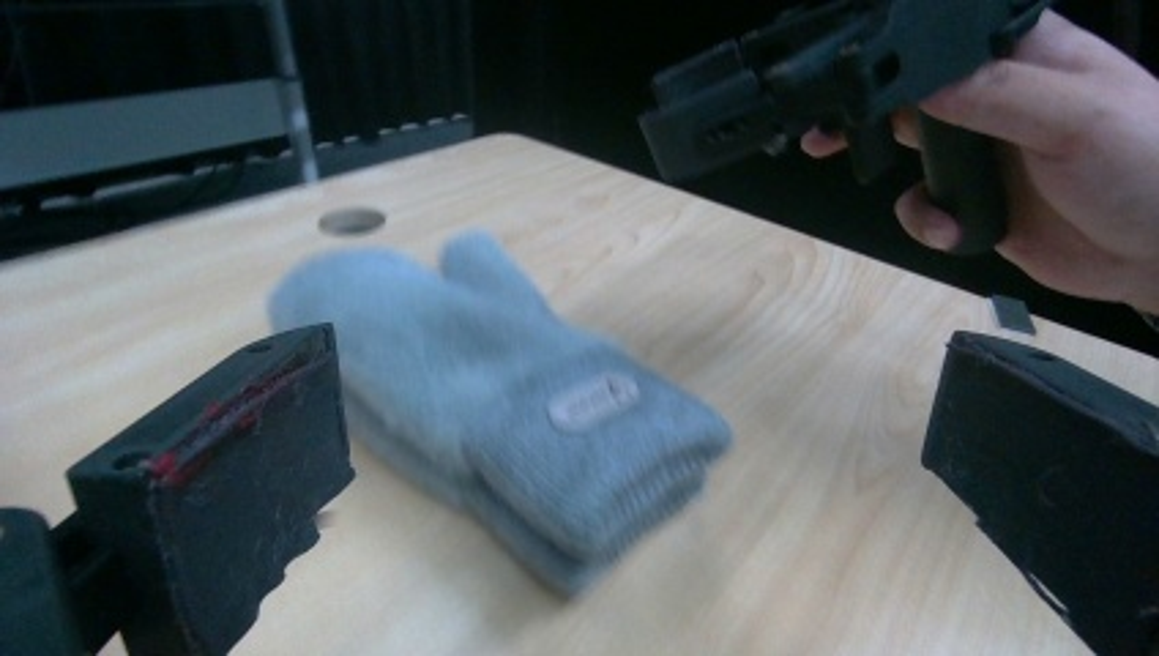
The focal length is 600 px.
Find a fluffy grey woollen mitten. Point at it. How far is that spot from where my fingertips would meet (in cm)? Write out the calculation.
Where the fingertips would meet: pixel (630, 367), depth ~ 11.4 cm
Fluffy grey woollen mitten: pixel (537, 430), depth ~ 21.3 cm
Forward = object depth - fingertip depth = 21.3 - 11.4 = 9.9 cm
Right of the fingertips ~ -2.5 cm
Down from the fingertips ~ 2.9 cm
Distance = sqrt(forward**2 + right**2 + down**2) = sqrt(9.9**2 + (-2.5)**2 + 2.9**2) = 10.6 cm
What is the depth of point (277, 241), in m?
0.42
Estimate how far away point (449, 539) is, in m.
0.23
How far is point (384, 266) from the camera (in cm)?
27.2
